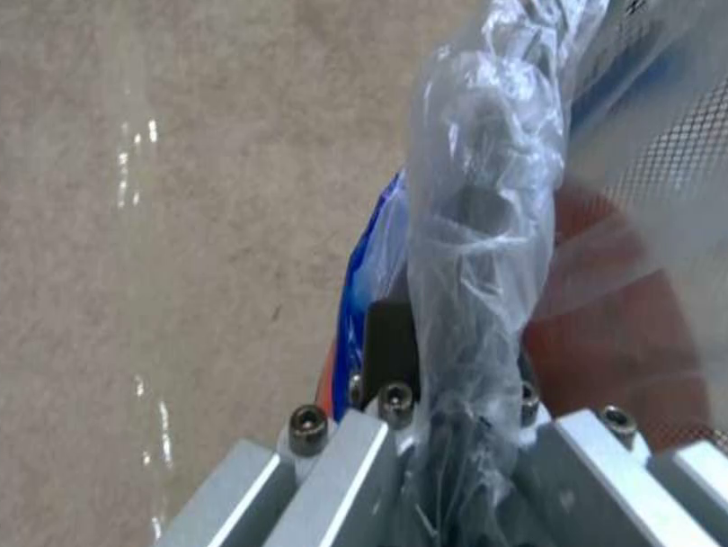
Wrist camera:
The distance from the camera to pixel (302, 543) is 64 millimetres.
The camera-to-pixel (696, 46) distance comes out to 146 millimetres.
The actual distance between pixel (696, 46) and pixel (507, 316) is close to 118 millimetres.
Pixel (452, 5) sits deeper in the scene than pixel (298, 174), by 157 millimetres.
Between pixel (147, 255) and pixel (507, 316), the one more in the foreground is pixel (507, 316).
